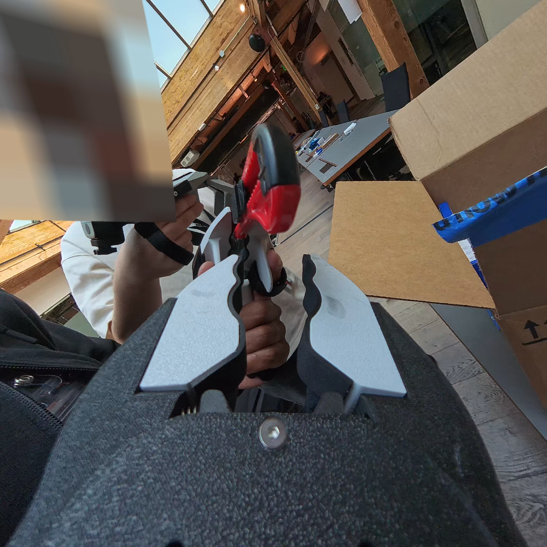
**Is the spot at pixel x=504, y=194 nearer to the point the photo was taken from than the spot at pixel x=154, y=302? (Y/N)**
Y.

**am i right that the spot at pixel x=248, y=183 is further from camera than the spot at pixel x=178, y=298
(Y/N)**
Y.

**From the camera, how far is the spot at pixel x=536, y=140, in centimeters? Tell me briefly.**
40.3 centimeters, roughly.

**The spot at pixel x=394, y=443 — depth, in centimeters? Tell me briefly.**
Close to 4.9 centimeters.

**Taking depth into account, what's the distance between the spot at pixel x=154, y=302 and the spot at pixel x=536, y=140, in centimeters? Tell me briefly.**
Around 70.1 centimeters, point to point.

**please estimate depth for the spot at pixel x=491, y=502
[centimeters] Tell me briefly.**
4.4 centimeters from the camera.

